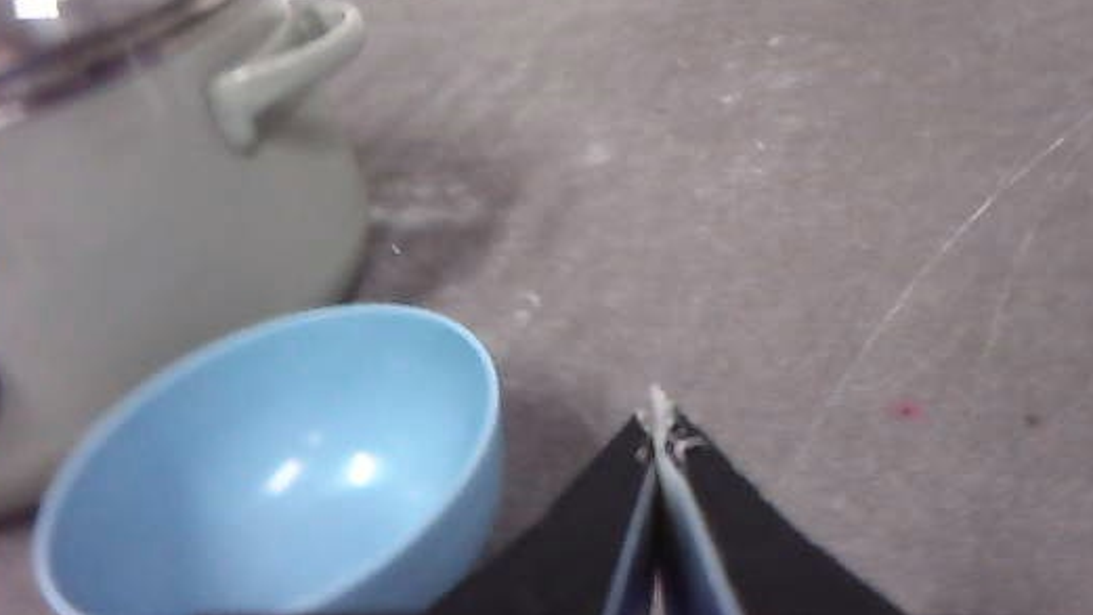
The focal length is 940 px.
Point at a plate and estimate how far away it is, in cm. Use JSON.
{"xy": [280, 464], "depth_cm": 29.8}
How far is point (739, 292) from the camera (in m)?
0.373
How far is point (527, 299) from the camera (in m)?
0.394
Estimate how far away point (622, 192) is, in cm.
45.9
